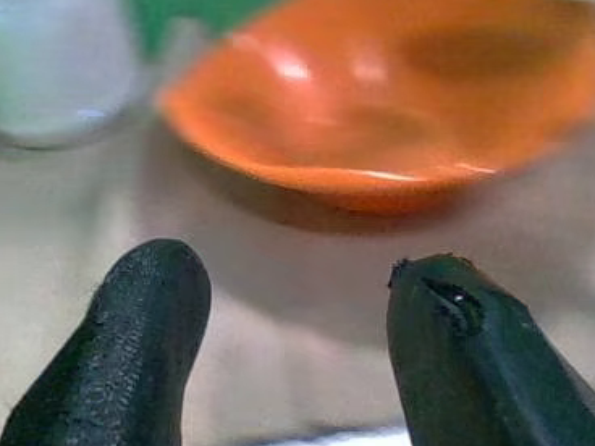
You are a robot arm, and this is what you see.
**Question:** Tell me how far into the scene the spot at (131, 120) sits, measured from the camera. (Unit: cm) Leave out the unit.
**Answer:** 40.3

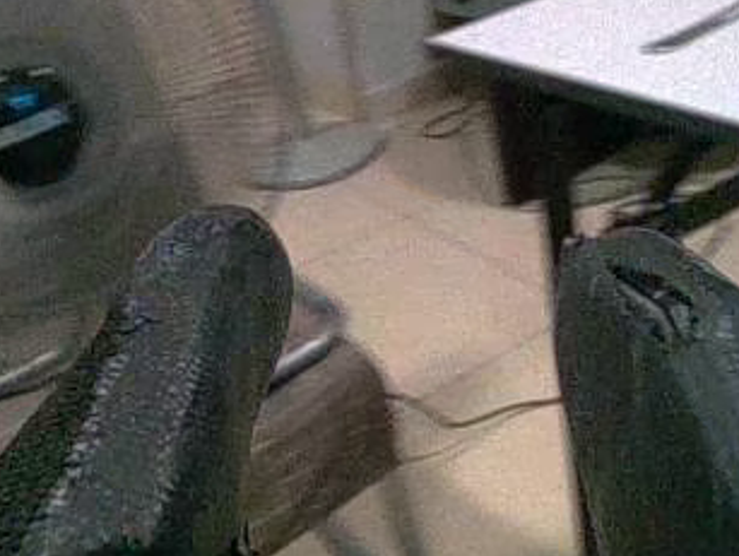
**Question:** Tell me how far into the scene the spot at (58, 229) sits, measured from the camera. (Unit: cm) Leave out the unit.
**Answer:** 82.3

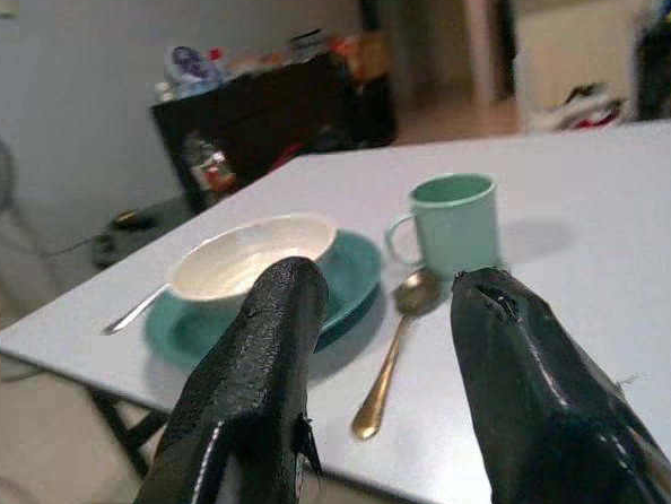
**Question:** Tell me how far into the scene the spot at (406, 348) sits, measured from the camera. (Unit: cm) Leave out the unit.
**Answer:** 37.6

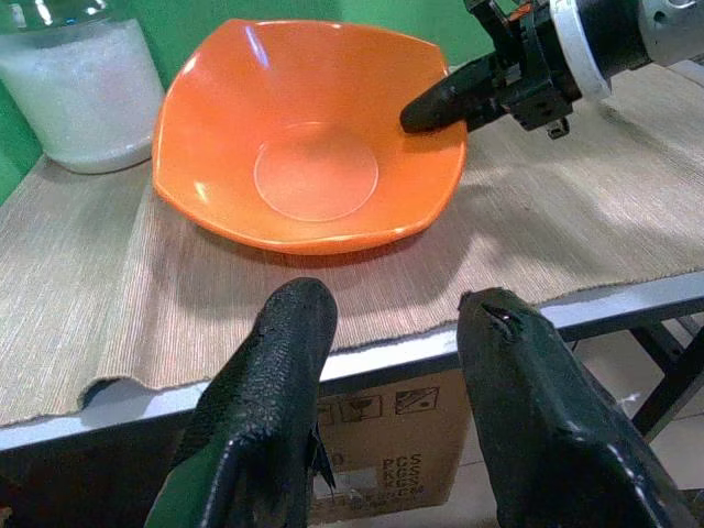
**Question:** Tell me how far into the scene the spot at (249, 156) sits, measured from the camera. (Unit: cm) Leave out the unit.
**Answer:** 32.4

